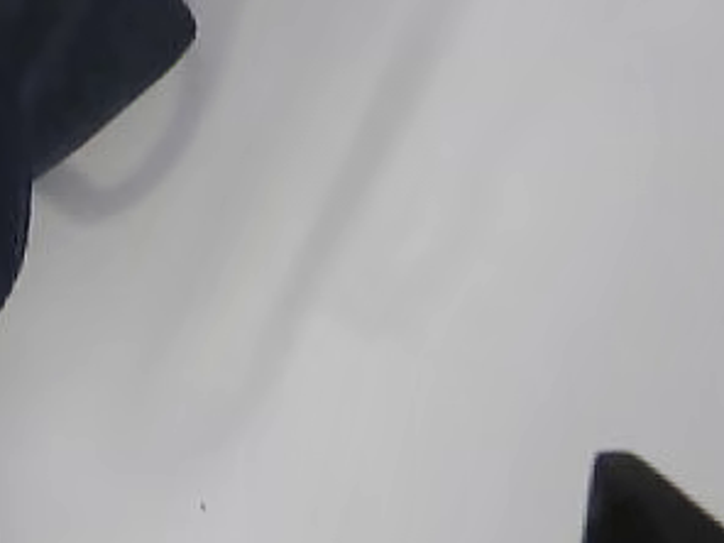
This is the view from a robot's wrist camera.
what depth is the point at (573, 267) at
[cm] about 42.9 centimetres
is the point at (275, 228) closer than 70 centimetres to the camera
Yes or no? yes
In this picture, how far from the camera is the point at (169, 377)? [cm] about 42.7 centimetres
Any idea how far the point at (267, 253) is from the point at (282, 267)? [cm] about 0.8 centimetres
How far is the point at (441, 483) from where the picture was taken? [cm] about 42.1 centimetres
Where along the depth axis is the point at (534, 289), counting from the camera? [cm] about 42.9 centimetres
